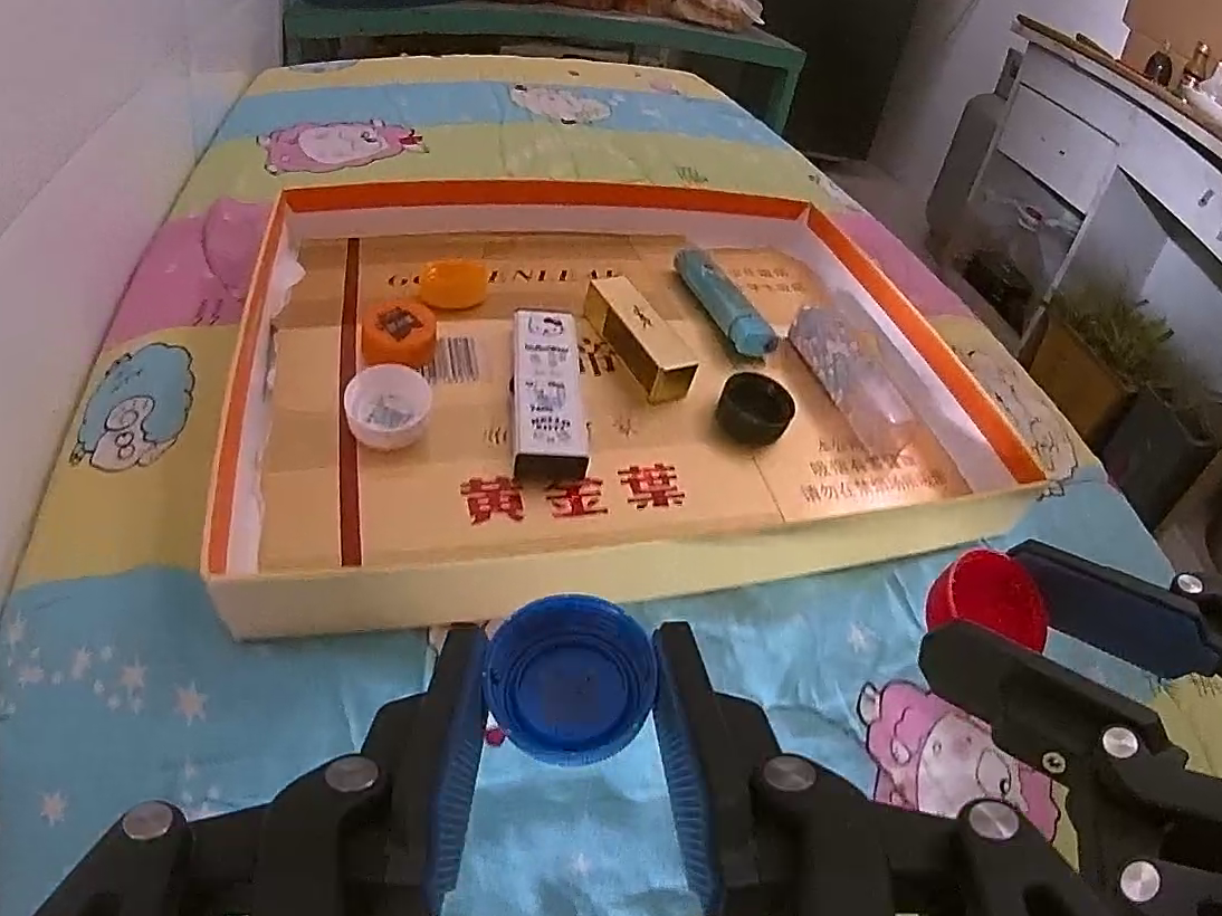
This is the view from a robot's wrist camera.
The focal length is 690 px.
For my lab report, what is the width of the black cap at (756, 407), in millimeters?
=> 30 mm
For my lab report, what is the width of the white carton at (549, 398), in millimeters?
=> 26 mm
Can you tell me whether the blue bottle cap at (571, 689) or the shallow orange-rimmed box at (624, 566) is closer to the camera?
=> The blue bottle cap, by the look of it.
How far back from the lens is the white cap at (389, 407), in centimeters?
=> It's roughly 23.5 cm from the lens.
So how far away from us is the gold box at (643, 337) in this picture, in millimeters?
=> 265 mm from the camera.
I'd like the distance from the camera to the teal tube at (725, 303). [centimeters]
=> That's 30.2 cm.
